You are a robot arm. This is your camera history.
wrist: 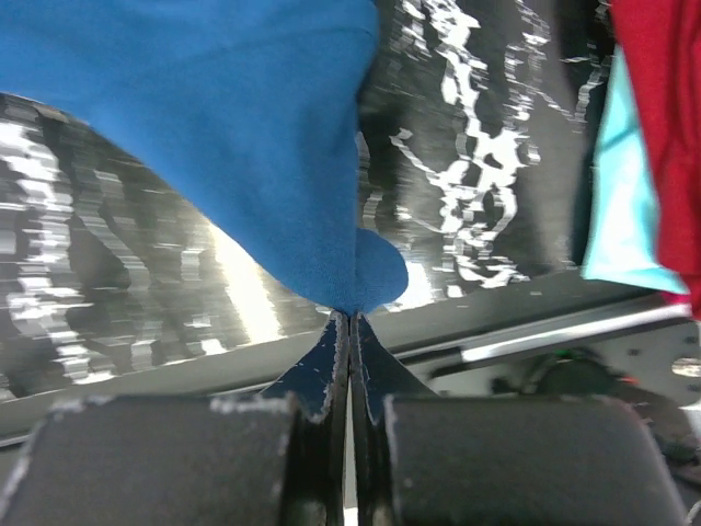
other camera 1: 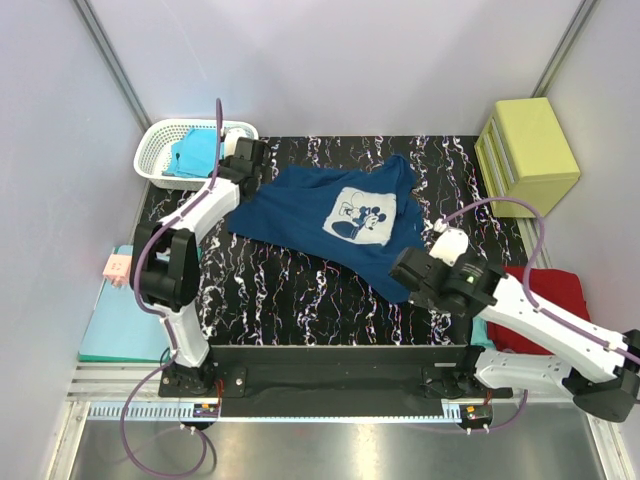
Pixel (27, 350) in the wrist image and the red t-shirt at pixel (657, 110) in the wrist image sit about 477 millimetres from each other.
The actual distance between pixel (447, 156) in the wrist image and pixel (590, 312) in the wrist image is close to 164 millimetres.
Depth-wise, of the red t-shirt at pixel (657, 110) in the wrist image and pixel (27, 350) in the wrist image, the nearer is the red t-shirt at pixel (657, 110) in the wrist image.
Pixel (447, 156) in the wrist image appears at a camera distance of 293 millimetres.
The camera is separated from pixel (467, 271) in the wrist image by 312 millimetres.
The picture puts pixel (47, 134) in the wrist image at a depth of 302 millimetres.
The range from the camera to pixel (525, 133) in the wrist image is 286 millimetres.
